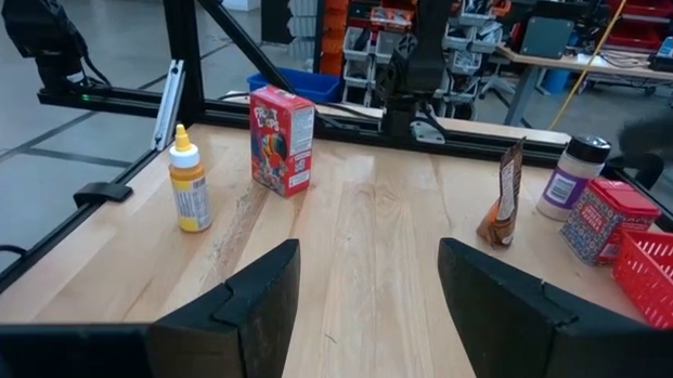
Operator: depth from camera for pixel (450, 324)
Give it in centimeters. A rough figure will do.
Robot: Pixel (450, 324) is at a depth of 32 cm.
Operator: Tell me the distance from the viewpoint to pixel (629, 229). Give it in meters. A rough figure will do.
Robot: Pixel (629, 229) appears at a camera distance of 0.37 m.
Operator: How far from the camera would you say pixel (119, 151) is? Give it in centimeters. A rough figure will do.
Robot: The depth of pixel (119, 151) is 214 cm.
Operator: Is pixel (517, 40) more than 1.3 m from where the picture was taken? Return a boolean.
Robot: true
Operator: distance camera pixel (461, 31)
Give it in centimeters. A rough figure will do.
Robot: The depth of pixel (461, 31) is 193 cm.
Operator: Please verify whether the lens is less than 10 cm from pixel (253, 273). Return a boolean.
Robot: true
